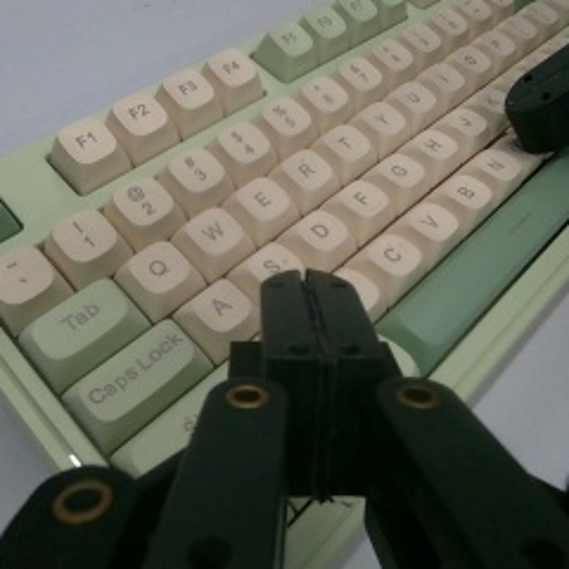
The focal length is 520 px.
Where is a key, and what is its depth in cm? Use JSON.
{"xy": [228, 311], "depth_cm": 13.0}
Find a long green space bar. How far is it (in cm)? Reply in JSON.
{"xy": [503, 224], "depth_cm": 15.6}
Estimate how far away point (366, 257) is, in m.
0.144
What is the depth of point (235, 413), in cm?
6.8
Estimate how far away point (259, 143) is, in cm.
16.0
